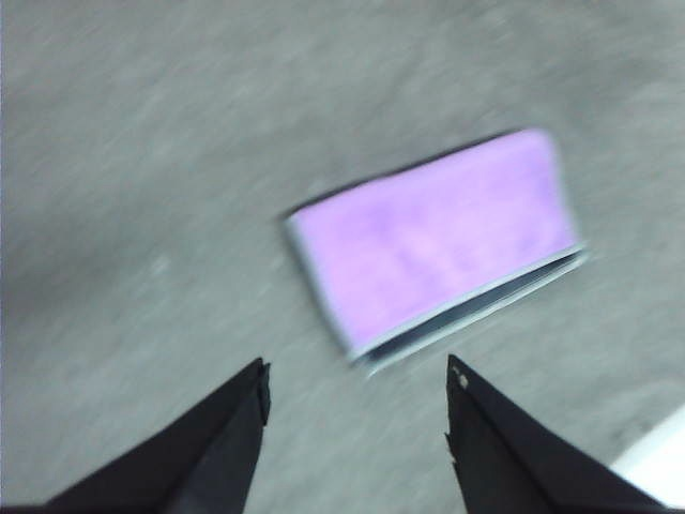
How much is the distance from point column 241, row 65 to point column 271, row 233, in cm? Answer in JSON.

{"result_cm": 13.2}

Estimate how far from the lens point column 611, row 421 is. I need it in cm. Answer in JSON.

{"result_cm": 41.0}

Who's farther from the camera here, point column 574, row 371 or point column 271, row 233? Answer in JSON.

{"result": "point column 574, row 371"}

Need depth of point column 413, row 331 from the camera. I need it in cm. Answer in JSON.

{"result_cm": 36.2}

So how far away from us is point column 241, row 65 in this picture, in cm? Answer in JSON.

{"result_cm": 37.1}

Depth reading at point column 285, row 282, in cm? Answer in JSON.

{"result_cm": 35.0}

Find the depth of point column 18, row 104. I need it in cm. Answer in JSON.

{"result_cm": 31.9}

